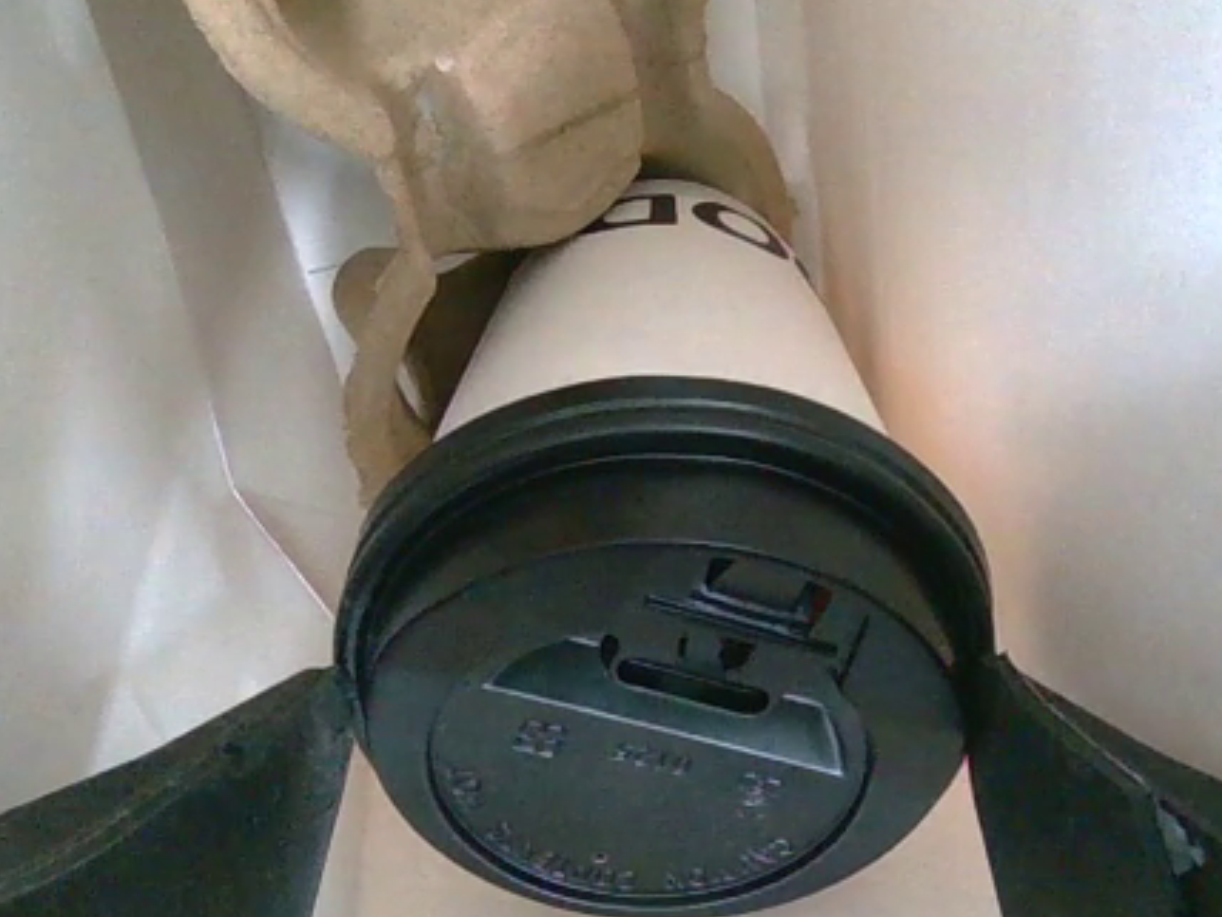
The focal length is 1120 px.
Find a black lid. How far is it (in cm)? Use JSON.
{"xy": [662, 625], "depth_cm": 12.7}
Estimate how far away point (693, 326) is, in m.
0.150
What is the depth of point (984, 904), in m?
0.177
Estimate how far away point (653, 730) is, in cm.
13.7
